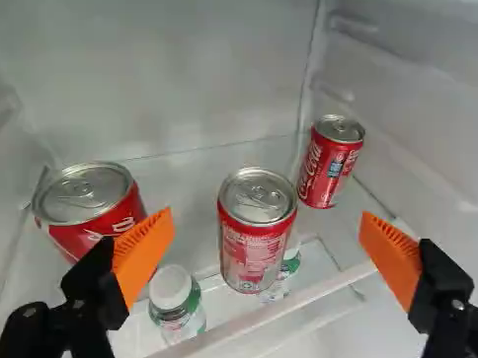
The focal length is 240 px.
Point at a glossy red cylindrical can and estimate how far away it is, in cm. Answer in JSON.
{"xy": [251, 249], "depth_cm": 15.7}
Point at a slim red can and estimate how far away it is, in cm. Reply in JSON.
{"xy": [331, 164], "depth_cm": 24.5}
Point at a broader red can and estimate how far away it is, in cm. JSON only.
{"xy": [87, 203], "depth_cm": 14.1}
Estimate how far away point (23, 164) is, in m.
0.237
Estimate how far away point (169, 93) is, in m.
0.309
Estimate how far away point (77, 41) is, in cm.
24.2
